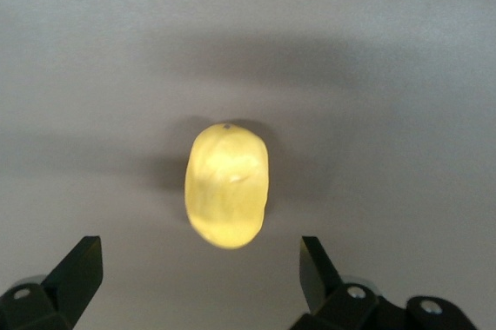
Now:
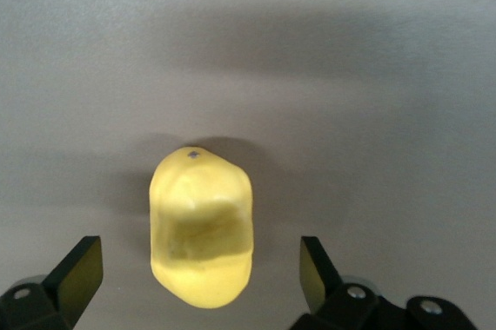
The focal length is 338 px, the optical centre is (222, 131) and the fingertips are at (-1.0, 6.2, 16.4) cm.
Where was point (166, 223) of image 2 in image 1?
[209, 178]
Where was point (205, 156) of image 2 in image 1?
[236, 128]
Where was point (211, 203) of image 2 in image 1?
[243, 162]
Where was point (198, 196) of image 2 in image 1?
[233, 155]
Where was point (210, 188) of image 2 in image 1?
[241, 149]
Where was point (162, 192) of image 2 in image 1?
[204, 153]
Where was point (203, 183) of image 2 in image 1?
[236, 146]
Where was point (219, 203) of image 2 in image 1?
[250, 162]
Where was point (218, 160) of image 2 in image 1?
[246, 131]
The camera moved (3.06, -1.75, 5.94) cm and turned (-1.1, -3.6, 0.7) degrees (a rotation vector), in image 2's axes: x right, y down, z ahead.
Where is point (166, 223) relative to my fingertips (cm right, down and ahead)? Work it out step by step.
Same point in image 1: (209, 178)
Lens distortion: small
Corrected for the turn = (209, 178) rotated by (1.1, 3.6, -0.7) degrees = (231, 171)
Shift in x = 231 − 166 = 65 px
Pixels from centre = 231 − 222 = 9 px
Depth = (focal length × move right − pixels from centre × move ahead) / shift = (338 × 3.06 − 9 × 5.94) / 65 = (1034.28 − 53.46) / 65 = 980.82 / 65 = 15.1 cm
Right of the camera = (x − centre x) × depth / focal length = (166 − 222) × 15.1 / 338 = -2.5 cm
Down from the camera = (y − centre y) × depth / focal length = (223 − 131) × 15.1 / 338 = 4.1 cm
Offset = (right, down, depth) − fingertips = (-2.5, 4.1, 15.1) − (-1.0, 6.2, 16.4) = (-1.5, -2.1, -1.3) cm
Would the fingertips close on that exact spot? no
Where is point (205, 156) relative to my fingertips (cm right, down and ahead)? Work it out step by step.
Same point in image 1: (236, 128)
Lens distortion: small
Corrected for the turn = (236, 128) rotated by (1.1, 3.6, -0.7) degrees = (257, 121)
Shift in x = 257 − 205 = 52 px
Pixels from centre = 257 − 222 = 35 px
Depth = (focal length × move right − pixels from centre × move ahead) / shift = (338 × 3.06 − 35 × 5.94) / 52 = (1034.28 − 207.9) / 52 = 826.38 / 52 = 15.9 cm
Right of the camera = (x − centre x) × depth / focal length = (205 − 222) × 15.9 / 338 = -0.8 cm
Down from the camera = (y − centre y) × depth / focal length = (156 − 131) × 15.9 / 338 = 1.2 cm
Offset = (right, down, depth) − fingertips = (-0.8, 1.2, 15.9) − (-1.0, 6.2, 16.4) = (0.2, -5.0, -0.5) cm
Would the fingertips close on that exact spot? no
